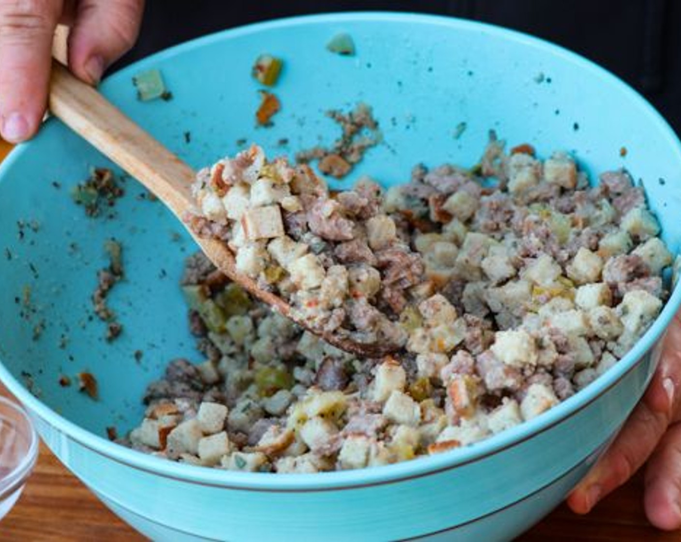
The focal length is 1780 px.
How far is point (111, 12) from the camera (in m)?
0.793
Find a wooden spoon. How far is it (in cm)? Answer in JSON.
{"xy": [163, 181], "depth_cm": 73.1}
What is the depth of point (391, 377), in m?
0.683
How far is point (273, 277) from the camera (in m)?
0.706
